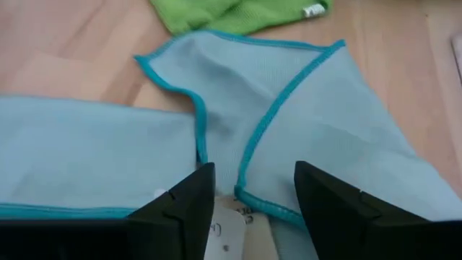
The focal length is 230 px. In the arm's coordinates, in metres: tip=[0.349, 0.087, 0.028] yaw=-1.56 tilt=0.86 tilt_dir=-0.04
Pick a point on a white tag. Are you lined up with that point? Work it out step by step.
White tag: pixel (227, 234)
Going straight down, the gripper lands at: (248, 185)
Gap right in the image ~ -0.011 m
Gap up in the image ~ -0.025 m
Image right, in the arm's axes = (cos(yaw), sin(yaw)) = (cos(-1.56), sin(-1.56)) = (0.011, -1.000)
Image up, in the arm's axes = (-sin(yaw), cos(yaw)) = (1.000, 0.011)
Move = gap right * image right + gap up * image up = -0.011 * (0.011, -1.000) + (-0.025) * (1.000, 0.011) = (-0.025, 0.011) m
New position = tip + move = (0.349, 0.087) + (-0.025, 0.011) = (0.324, 0.098) m
Distance to move = sqrt((-0.025)**2 + 0.011**2) = 0.027 m
Lined up (within 0.02 m)? 0.027 >= 0.02, so no
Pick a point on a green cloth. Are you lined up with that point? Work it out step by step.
Green cloth: pixel (234, 16)
Going straight down, the gripper lands at: (248, 185)
Gap right in the image ~ -0.006 m
Gap up in the image ~ 0.150 m
Image right, in the arm's axes = (cos(yaw), sin(yaw)) = (cos(-1.56), sin(-1.56)) = (0.011, -1.000)
Image up, in the arm's axes = (-sin(yaw), cos(yaw)) = (1.000, 0.011)
Move = gap right * image right + gap up * image up = -0.006 * (0.011, -1.000) + 0.150 * (1.000, 0.011) = (0.150, 0.008) m
New position = tip + move = (0.349, 0.087) + (0.150, 0.008) = (0.499, 0.095) m
Distance to move = sqrt(0.150**2 + 0.008**2) = 0.150 m
Lined up (within 0.02 m)? 0.150 >= 0.02, so no
